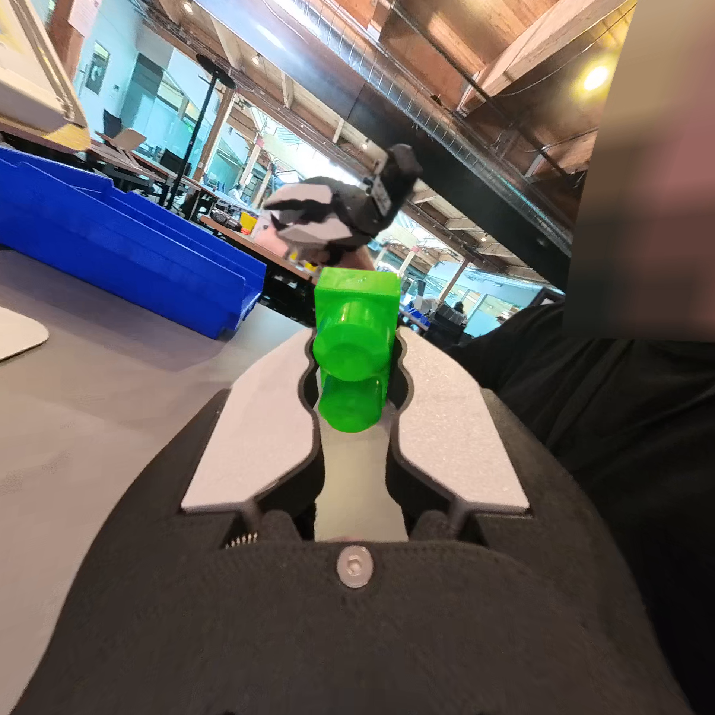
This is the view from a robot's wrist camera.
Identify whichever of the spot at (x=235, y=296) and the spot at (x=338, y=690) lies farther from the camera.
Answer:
the spot at (x=235, y=296)
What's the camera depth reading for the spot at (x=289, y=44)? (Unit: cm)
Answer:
335 centimeters
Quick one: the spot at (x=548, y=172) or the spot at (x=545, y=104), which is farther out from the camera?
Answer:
the spot at (x=548, y=172)
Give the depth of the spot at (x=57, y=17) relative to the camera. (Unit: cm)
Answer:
278 centimeters
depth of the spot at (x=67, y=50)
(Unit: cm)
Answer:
287 centimeters
